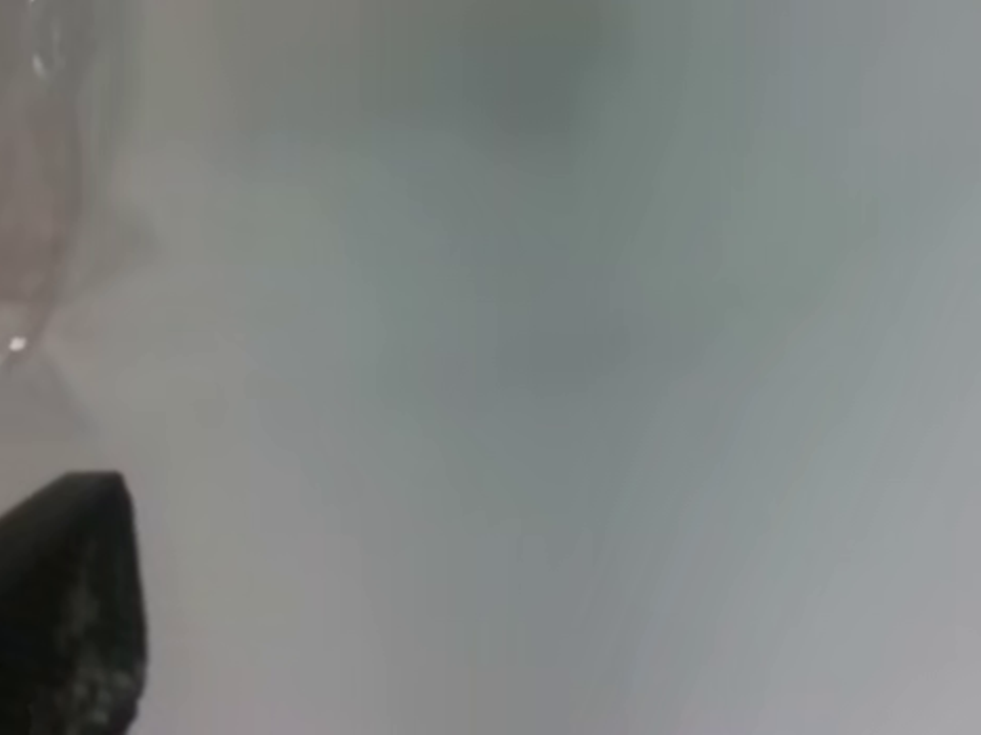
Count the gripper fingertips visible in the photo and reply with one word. One
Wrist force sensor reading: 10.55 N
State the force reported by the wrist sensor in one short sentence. The wrist force sensor reads 10.55 N.
Estimate how much forward motion is left before the fingertips come level with the spot located at x=3, y=43. Use cm. about 25 centimeters
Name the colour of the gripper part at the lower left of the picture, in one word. Black
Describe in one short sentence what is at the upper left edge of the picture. It is a shiny, see-through object with a pinkish tint, only partly in view.
